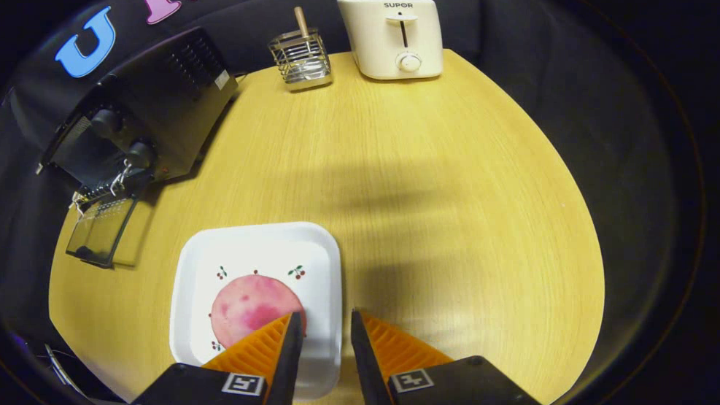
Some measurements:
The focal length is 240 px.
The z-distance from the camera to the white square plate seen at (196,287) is 6.7 inches.
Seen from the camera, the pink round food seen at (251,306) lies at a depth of 6.0 inches.
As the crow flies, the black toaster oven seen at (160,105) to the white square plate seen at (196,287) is 9.2 inches.
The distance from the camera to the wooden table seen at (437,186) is 7.9 inches.
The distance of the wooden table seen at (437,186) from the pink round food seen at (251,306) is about 7.4 inches.
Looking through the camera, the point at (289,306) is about 6.0 inches away.
